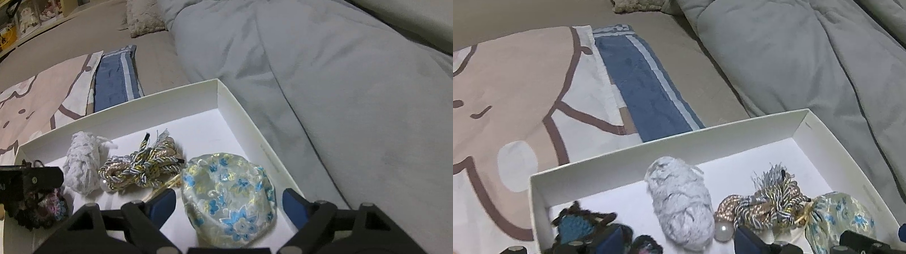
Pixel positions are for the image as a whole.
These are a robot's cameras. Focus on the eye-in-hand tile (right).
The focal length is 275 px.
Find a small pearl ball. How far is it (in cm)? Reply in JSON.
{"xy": [723, 231], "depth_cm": 22.6}
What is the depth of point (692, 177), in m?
0.220
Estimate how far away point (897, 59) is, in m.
0.288
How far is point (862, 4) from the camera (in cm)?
41.5
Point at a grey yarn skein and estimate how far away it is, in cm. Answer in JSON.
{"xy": [683, 208], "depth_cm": 20.1}
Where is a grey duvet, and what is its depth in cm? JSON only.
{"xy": [809, 9], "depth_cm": 37.8}
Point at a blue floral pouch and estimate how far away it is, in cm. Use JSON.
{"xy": [842, 219], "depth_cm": 23.5}
